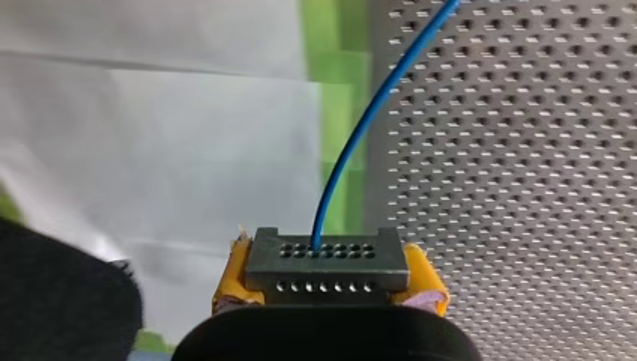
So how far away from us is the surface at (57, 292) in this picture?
0.541 meters
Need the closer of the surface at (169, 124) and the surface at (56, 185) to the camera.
The surface at (169, 124)
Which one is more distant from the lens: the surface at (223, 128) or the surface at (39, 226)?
The surface at (39, 226)
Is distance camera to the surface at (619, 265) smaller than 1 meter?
Yes
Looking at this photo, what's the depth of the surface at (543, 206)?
0.425 meters
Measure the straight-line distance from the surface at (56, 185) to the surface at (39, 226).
0.082 meters
